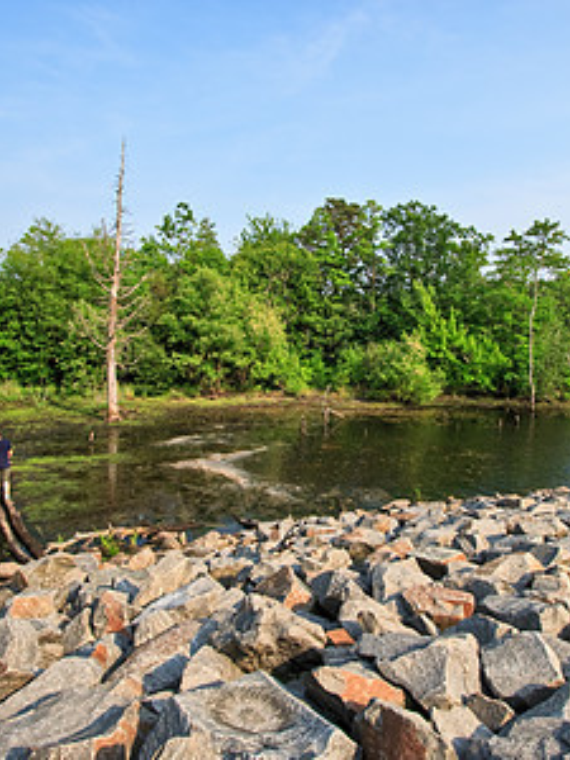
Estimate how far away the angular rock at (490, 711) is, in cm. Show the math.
Endpoints: (473, 694), (505, 726)
True span ~ 27.9 cm
Span in pixels = sqrt((505 - 473)**2 + (726 - 694)**2) = 45 px
Focal length ~ 560 px
Distance from the camera = focal length * true span / span in pixels = 560 * 27.9 / 45 = 347.2 cm
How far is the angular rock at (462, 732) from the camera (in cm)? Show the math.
Endpoints: (439, 709), (480, 759)
True span ~ 38.4 cm
Span in pixels = sqrt((480 - 439)**2 + (759 - 709)**2) = 65 px
Distance from the camera = focal length * true span / span in pixels = 560 * 38.4 / 65 = 330.8 cm
